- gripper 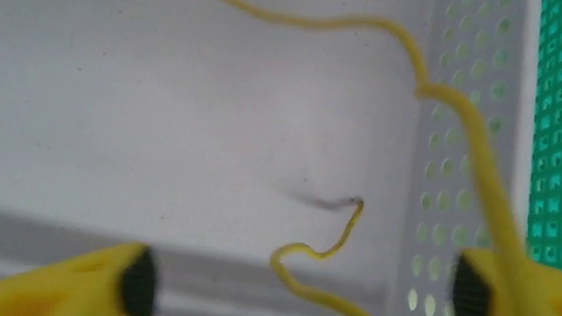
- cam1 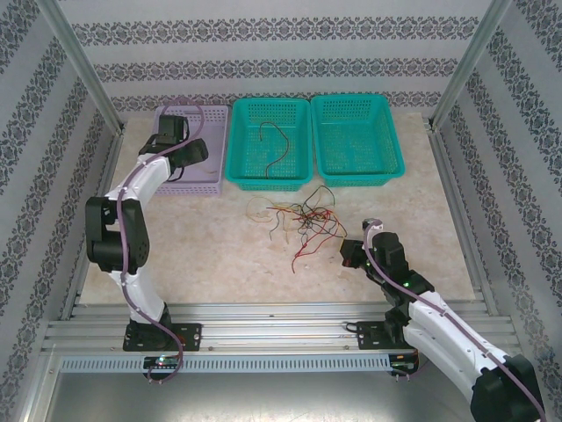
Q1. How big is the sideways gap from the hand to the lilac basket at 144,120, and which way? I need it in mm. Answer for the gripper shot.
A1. Left 76 mm.

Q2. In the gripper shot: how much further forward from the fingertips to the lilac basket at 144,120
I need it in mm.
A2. 123 mm.

